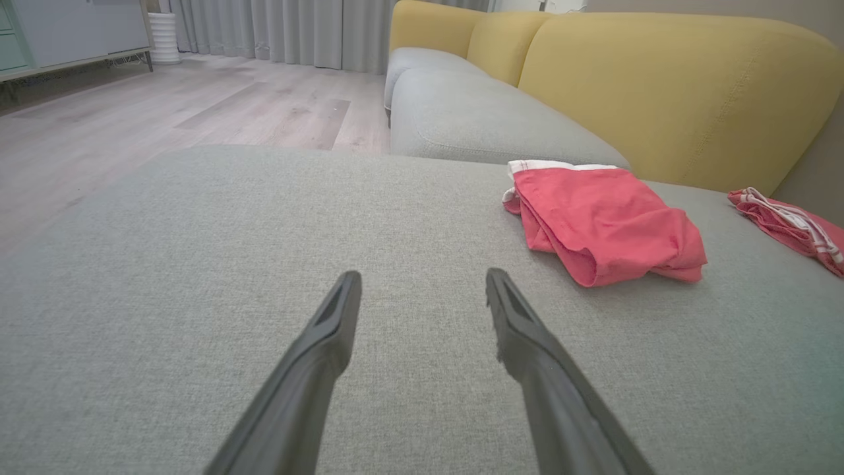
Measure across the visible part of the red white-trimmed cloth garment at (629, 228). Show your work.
Actual span ≈ 15.8 cm
Edges: (522, 219), (699, 234)
Span in pixels = √((699 - 522)² + (234 - 219)²) = 178 px
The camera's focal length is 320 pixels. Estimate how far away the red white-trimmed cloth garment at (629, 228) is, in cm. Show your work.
Depth = focal length × actual span / span in pixels = 320 × 15.8 / 178 = 28.4 cm
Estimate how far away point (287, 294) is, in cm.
22.4
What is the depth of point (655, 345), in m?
0.233
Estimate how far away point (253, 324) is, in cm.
20.3
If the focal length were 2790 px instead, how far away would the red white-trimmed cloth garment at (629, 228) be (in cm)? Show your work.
Depth = focal length × actual span / span in pixels = 2790 × 15.8 / 178 = 247.7 cm
